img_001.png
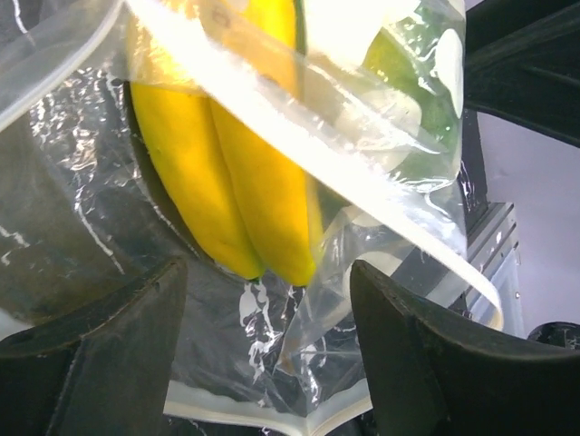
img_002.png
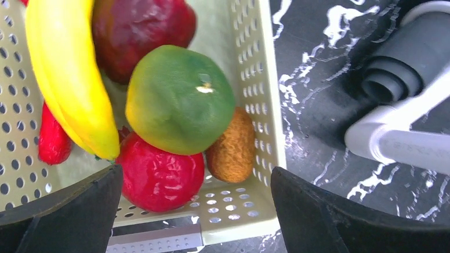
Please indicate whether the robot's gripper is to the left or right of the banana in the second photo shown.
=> right
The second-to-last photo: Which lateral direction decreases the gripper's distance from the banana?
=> left
